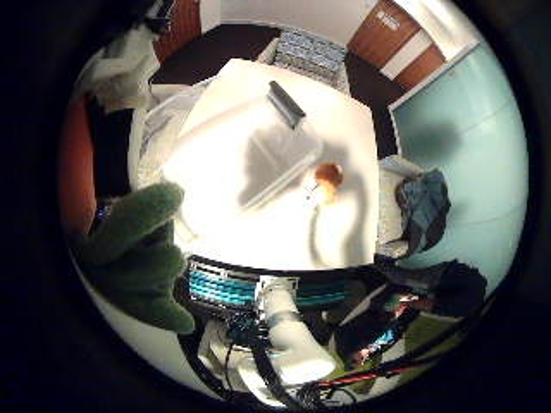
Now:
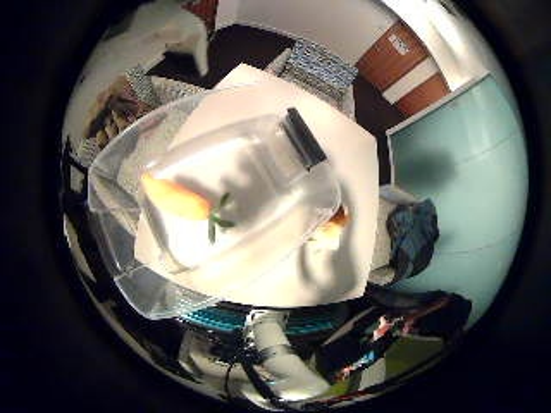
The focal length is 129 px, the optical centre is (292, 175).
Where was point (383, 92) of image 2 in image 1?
[380, 69]
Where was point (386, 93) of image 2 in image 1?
[384, 70]
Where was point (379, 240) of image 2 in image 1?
[389, 211]
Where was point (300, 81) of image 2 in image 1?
[291, 67]
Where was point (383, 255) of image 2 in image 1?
[394, 227]
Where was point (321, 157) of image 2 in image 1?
[300, 114]
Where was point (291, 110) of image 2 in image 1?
[273, 83]
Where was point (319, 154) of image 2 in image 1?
[297, 110]
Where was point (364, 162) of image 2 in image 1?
[359, 131]
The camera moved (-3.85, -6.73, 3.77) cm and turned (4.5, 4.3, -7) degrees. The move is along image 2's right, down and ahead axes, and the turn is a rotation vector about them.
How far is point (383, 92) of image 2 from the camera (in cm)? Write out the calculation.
Match in image 1: (380, 69)
Lens distortion: too large to triangulate
Estimated depth ≈ 332.6 cm
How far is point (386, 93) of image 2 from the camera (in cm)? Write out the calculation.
Match in image 1: (384, 70)
Lens distortion: too large to triangulate
Estimated depth ≈ 329.4 cm
